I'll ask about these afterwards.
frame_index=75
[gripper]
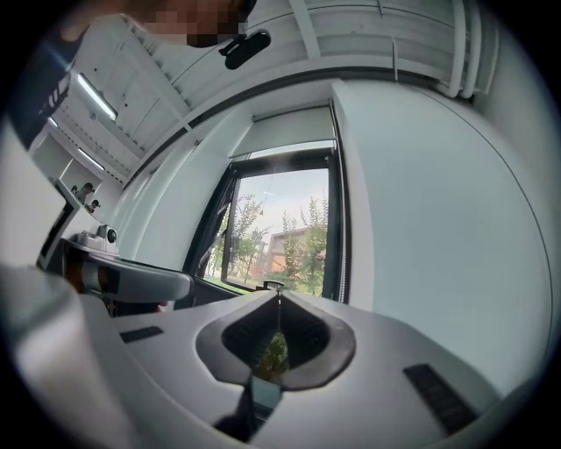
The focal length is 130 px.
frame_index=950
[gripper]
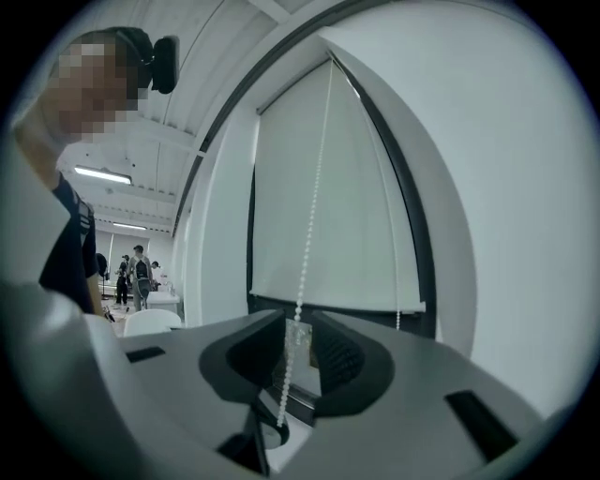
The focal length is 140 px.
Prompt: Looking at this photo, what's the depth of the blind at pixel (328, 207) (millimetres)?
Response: About 474 millimetres.

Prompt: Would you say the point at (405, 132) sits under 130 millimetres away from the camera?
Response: No.

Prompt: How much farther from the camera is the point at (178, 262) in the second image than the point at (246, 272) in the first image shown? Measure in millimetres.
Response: 1557 millimetres.

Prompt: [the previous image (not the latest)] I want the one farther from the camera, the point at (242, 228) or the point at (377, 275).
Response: The point at (242, 228).

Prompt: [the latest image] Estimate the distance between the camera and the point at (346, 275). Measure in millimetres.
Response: About 405 millimetres.

